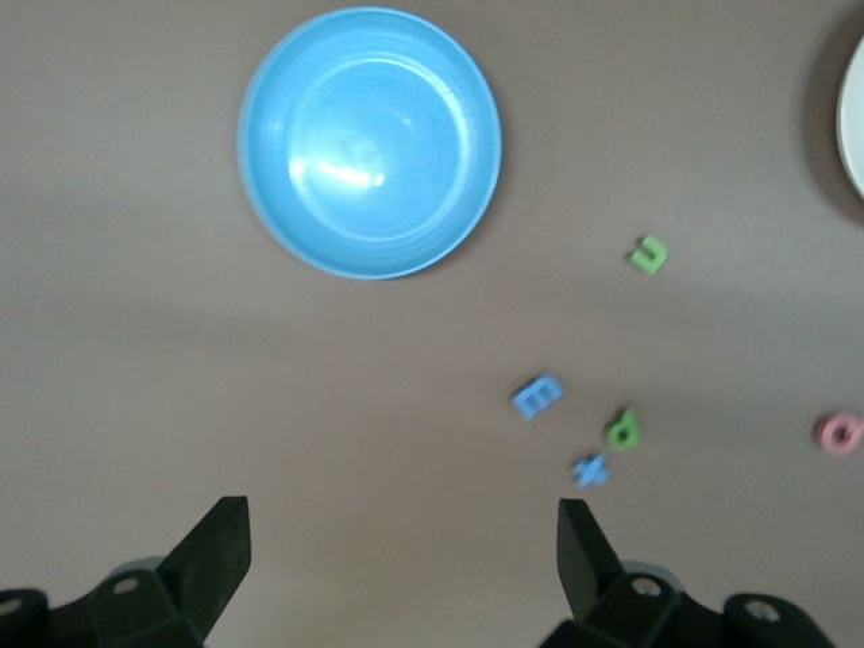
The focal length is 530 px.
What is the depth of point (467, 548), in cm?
48.8
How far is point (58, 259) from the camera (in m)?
0.447
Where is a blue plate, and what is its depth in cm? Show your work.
Position in the image: (369, 142)
Endpoints: (238, 143), (502, 143)
Apparent span = 502 − 238 = 264 px
Real span ≈ 20.1 cm
Distance from the camera = focal length × real span ÷ apparent span = 530 × 20.1 ÷ 264 = 40.4 cm
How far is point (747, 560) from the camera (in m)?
0.483
